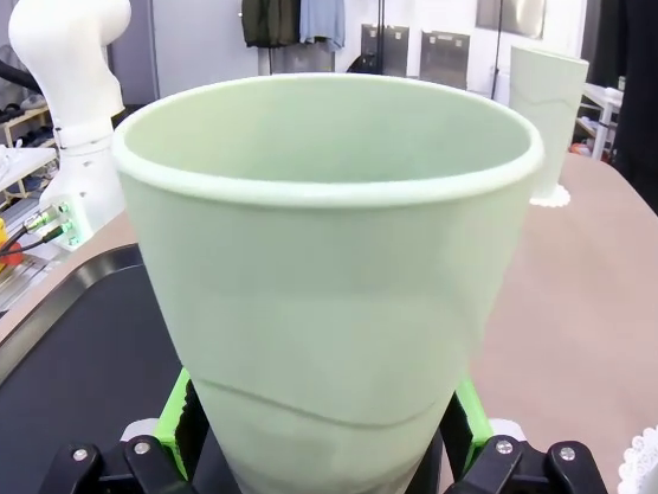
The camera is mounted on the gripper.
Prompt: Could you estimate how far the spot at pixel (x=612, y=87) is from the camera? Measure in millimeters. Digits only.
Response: 2764

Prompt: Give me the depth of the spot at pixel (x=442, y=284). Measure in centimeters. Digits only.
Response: 6.2

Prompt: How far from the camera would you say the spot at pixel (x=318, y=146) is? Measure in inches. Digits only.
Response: 4.5

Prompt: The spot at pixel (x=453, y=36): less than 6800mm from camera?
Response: yes

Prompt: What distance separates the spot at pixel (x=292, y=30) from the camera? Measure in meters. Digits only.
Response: 3.341

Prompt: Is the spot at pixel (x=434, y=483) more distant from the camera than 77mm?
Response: yes

